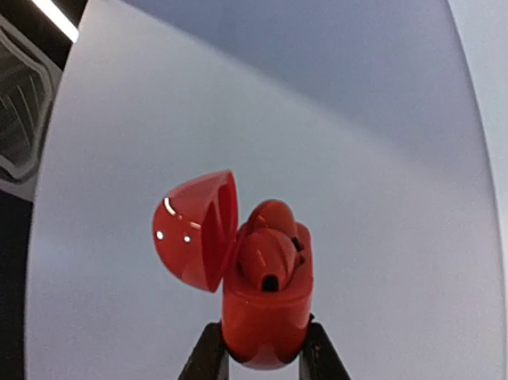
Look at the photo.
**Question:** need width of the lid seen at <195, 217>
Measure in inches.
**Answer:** 0.8 in

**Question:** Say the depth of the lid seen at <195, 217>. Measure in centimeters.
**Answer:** 8.2 cm

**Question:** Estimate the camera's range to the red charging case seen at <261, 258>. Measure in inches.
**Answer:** 3.1 in

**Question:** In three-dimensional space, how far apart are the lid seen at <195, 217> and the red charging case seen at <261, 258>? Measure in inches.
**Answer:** 0.7 in

